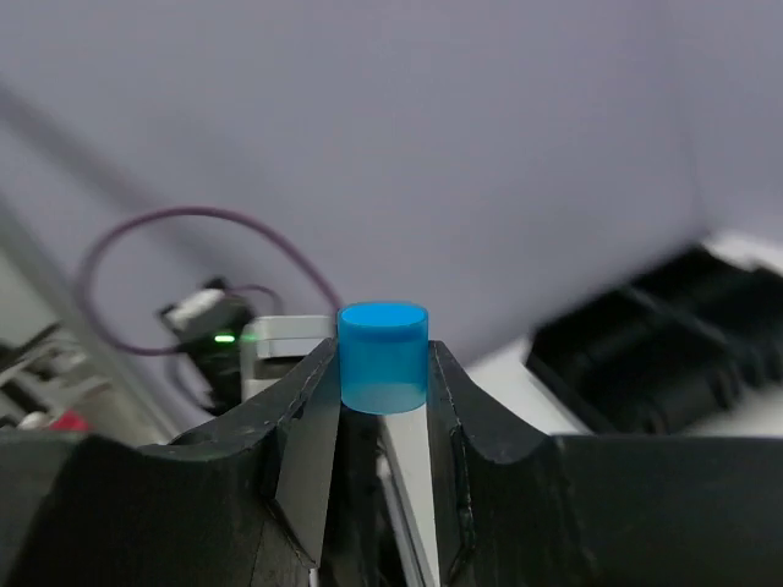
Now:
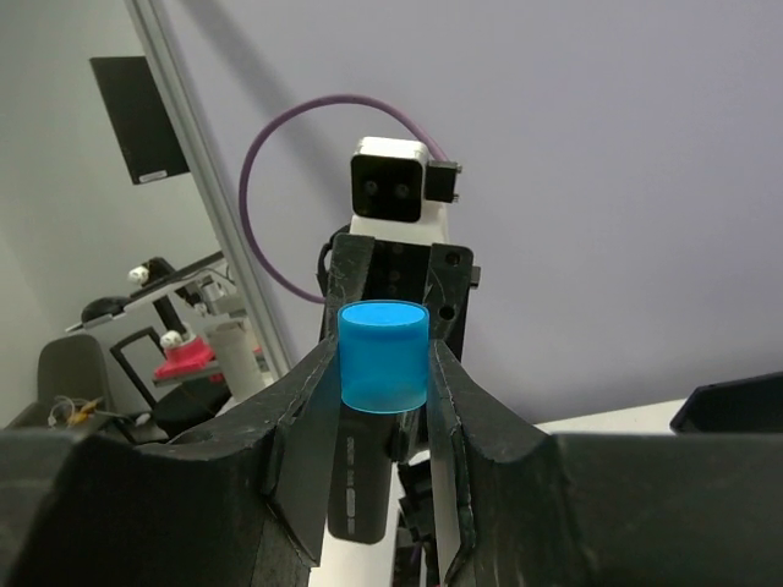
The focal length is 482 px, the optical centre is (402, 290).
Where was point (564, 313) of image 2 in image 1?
[416, 291]
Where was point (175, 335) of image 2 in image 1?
[39, 415]
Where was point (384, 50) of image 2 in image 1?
[176, 84]
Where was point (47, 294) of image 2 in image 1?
out of view
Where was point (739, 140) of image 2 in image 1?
[517, 109]
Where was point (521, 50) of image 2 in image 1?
[310, 63]
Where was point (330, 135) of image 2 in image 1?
[144, 177]
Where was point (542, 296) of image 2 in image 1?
[393, 281]
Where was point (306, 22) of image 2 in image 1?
[82, 68]
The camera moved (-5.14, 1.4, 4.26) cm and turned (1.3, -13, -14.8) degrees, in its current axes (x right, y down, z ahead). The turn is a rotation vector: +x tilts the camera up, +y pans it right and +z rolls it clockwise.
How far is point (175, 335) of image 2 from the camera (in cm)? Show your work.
Same point in image 1: (39, 415)
Lens distortion: small
With the camera's turn undone = (39, 415) rotated by (-1.3, 13, 14.8) degrees = (168, 338)
Shift in x = 168 - 175 = -7 px, too small to triangulate
Estimated depth: about 138.6 cm
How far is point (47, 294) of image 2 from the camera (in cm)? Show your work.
Same point in image 1: out of view, so can't triangulate
Estimated depth: about 237.1 cm
